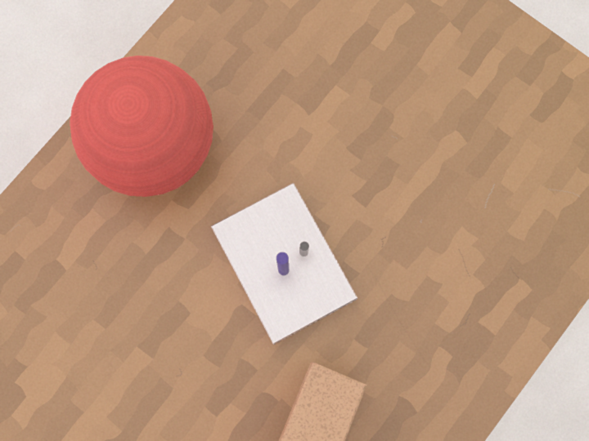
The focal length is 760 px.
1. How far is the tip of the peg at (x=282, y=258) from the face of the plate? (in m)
0.043 m
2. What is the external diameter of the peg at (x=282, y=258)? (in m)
0.006 m
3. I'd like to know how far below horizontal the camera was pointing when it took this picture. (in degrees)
79°
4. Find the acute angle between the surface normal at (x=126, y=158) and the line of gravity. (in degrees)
41°
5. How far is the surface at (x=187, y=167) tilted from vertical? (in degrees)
13°
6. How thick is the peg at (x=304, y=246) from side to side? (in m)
0.004 m
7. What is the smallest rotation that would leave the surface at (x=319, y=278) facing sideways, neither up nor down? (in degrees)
90°
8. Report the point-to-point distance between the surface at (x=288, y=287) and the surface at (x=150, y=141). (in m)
0.099 m
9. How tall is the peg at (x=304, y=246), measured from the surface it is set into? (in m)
0.020 m
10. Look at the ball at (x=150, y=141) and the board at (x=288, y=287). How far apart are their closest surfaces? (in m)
0.025 m
